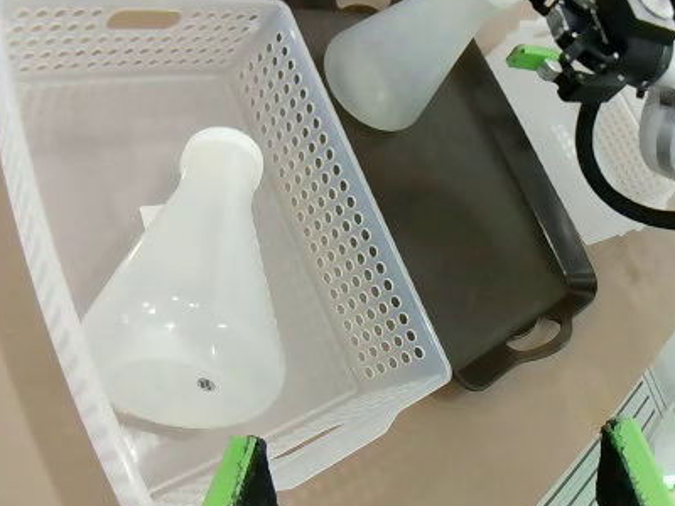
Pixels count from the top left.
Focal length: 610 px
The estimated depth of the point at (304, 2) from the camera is 53.6 cm.
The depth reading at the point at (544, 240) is 63.6 cm.
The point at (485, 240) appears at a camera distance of 56.8 cm.
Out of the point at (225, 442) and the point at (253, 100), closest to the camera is the point at (225, 442).
